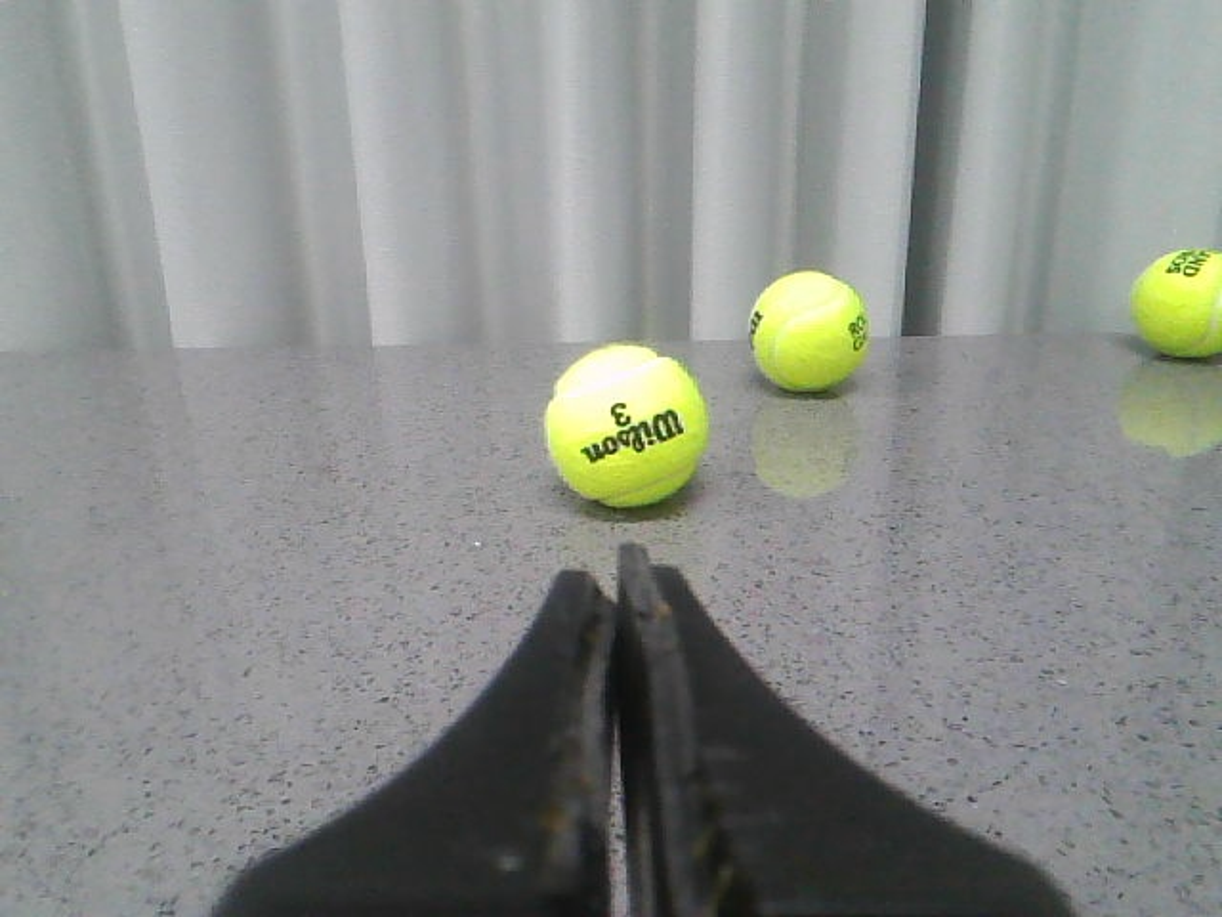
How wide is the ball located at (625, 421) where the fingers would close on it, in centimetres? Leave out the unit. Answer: 6.3
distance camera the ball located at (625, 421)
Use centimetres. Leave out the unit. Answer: 35.8
